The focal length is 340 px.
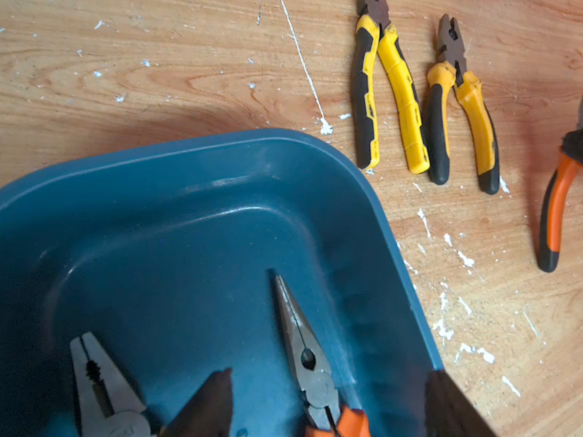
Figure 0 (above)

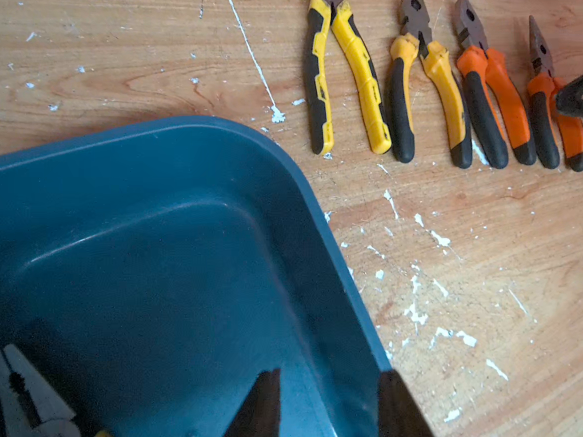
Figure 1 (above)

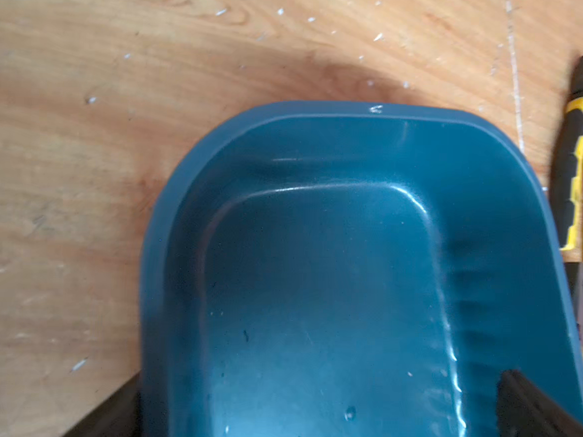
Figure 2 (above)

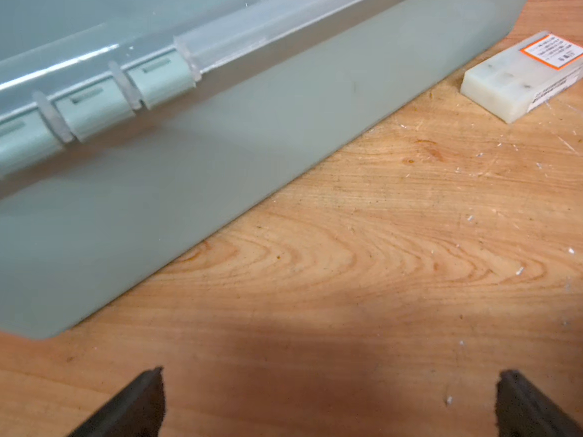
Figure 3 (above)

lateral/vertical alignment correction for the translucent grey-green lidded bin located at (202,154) Left by 4.9 cm, up by 4.1 cm
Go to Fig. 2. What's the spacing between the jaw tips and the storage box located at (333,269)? 7.6 cm
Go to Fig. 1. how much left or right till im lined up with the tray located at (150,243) Left by 9.3 cm
